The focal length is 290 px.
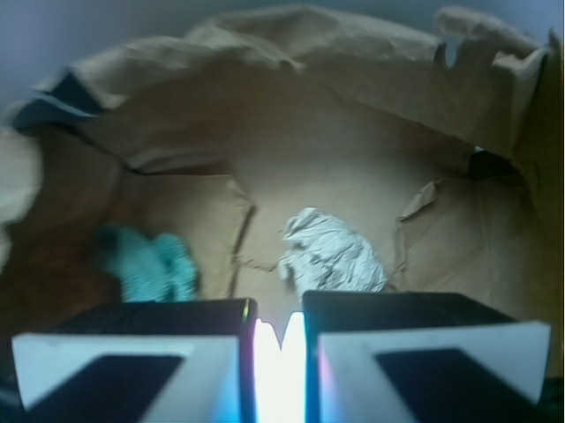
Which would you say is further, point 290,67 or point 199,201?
point 199,201

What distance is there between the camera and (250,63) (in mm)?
125

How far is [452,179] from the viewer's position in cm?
16.8

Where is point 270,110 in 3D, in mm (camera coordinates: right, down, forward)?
(1, -64, 177)

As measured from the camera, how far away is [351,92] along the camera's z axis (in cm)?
14.7

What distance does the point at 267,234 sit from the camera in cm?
19.5

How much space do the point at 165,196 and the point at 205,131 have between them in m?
0.057

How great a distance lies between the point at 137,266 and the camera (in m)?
0.167

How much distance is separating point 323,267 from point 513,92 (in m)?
0.107

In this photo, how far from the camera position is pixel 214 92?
16.2 centimetres

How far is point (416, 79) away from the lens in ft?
0.377

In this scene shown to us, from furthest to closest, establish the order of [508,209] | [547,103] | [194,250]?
[194,250]
[508,209]
[547,103]

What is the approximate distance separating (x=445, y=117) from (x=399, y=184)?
0.063m

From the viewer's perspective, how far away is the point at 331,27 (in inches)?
4.40

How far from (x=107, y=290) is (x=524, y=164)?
0.809ft

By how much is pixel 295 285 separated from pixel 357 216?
0.059 meters

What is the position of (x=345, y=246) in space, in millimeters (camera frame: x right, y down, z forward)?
(39, 16, 149)

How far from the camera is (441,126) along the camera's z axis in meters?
0.131

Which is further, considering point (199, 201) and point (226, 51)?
point (199, 201)

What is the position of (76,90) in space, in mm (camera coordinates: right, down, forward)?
(-82, -54, 118)

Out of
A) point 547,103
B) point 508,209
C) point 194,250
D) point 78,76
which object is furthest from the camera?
point 194,250

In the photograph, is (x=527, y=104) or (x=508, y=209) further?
(x=508, y=209)
